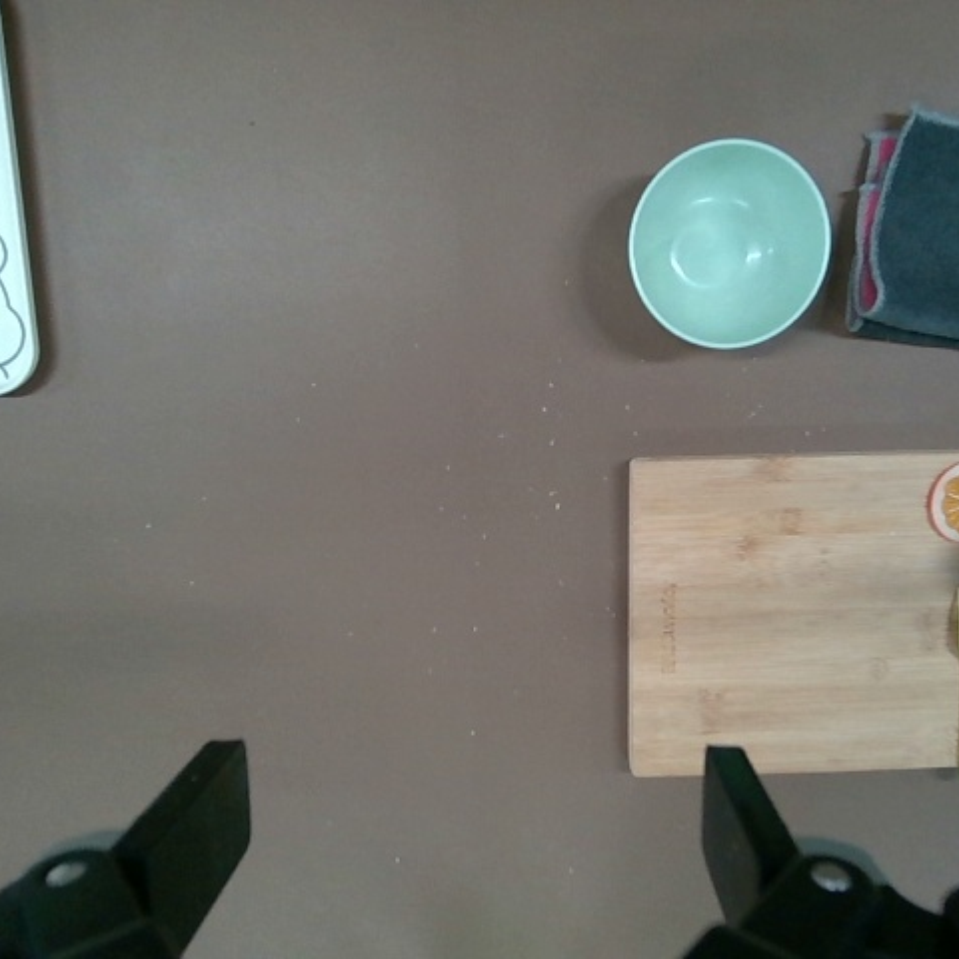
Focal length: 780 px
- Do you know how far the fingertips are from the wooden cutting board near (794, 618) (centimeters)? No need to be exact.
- About 42 cm
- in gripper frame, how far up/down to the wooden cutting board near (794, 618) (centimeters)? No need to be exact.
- Down by 8 cm
